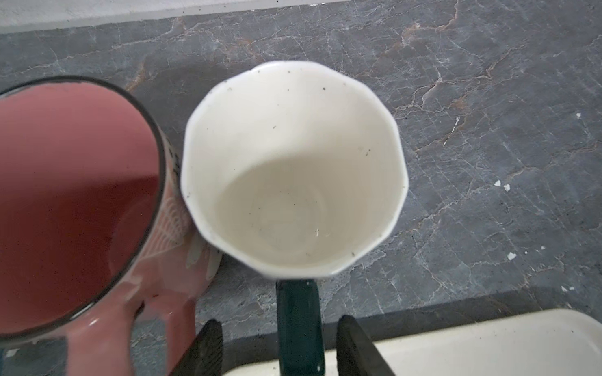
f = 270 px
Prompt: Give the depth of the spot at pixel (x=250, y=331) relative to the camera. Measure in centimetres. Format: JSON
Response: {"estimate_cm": 18.1}

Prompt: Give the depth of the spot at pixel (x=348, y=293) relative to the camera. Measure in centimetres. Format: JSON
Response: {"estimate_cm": 19.5}

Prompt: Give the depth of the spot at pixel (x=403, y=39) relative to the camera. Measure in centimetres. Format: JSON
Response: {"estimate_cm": 28.1}

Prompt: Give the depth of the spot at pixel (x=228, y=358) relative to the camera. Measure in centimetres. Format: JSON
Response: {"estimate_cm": 17.5}

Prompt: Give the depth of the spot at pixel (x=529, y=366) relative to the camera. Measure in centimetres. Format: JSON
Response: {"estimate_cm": 18.8}

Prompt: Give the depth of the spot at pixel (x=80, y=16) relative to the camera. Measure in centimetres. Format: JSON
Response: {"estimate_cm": 26.1}

